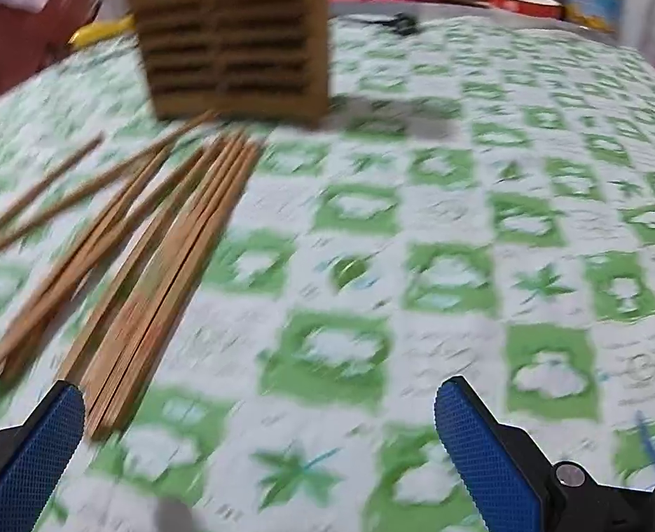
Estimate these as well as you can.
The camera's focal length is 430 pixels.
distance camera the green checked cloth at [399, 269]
In camera coordinates, the green checked cloth at [399, 269] has a depth of 7.6 inches.
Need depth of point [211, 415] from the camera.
Seen from the camera, point [211, 415] lies at a depth of 5.6 inches.
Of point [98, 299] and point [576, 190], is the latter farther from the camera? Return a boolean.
true
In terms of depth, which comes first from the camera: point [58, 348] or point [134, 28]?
Comparing point [58, 348] with point [134, 28], the nearer to the camera is point [58, 348].
